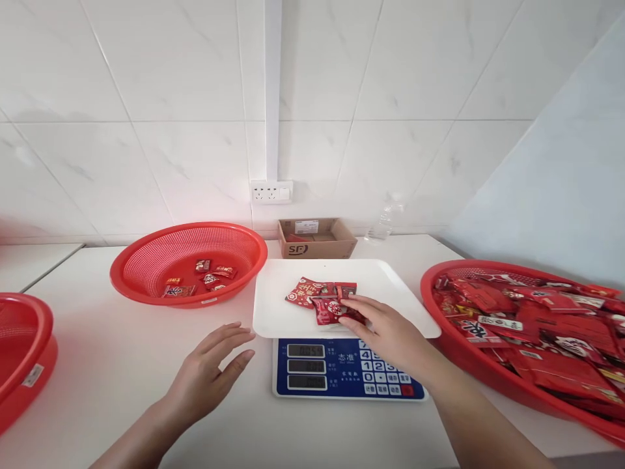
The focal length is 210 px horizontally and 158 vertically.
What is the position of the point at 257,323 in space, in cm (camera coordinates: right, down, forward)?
(-9.0, 19.4, 32.6)

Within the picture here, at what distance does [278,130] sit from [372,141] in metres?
0.241

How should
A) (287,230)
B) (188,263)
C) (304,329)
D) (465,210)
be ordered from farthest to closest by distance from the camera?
(465,210)
(287,230)
(188,263)
(304,329)

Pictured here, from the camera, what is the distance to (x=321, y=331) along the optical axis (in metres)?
0.337

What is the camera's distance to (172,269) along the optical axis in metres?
0.494

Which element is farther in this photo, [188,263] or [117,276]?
[188,263]

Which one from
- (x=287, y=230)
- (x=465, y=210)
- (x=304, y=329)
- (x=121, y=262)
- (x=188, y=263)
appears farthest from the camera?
(x=465, y=210)

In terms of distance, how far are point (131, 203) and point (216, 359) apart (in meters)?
0.596

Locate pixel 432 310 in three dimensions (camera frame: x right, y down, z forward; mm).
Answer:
(199, 173, 403)

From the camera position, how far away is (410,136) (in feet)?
1.885

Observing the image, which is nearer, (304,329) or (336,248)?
(304,329)

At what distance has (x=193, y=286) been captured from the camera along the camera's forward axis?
1.514ft

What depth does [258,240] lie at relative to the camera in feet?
1.666

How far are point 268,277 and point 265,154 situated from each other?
38.9cm

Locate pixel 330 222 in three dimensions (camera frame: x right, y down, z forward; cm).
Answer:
(5.3, -5.1, 70.6)

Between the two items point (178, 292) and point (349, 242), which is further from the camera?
point (349, 242)

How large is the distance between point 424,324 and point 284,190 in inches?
18.81

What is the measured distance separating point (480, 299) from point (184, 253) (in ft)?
2.168

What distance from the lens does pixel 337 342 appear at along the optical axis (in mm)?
348

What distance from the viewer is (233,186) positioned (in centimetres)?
54.3

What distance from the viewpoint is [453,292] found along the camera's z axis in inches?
19.06

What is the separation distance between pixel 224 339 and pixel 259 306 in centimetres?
10.8

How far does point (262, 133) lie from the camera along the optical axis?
1.517 ft
